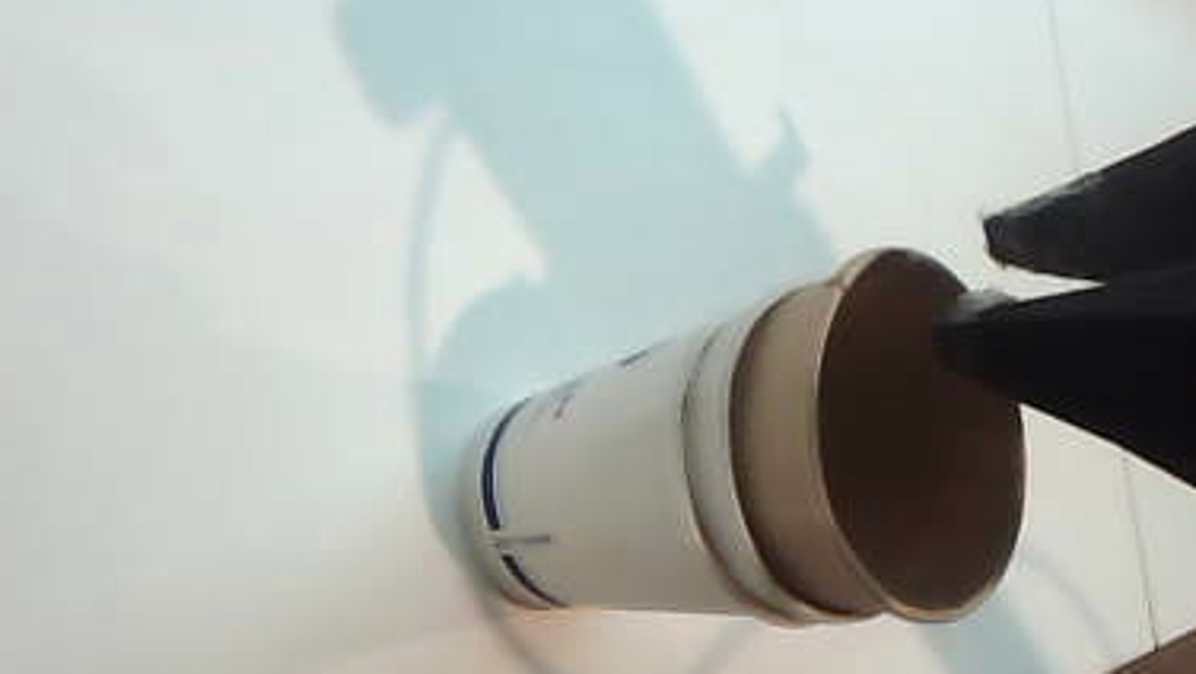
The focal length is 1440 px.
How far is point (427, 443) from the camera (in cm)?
34.2
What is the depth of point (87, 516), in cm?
28.2
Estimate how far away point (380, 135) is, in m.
0.340
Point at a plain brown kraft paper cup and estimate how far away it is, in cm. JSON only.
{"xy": [879, 462], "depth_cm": 32.6}
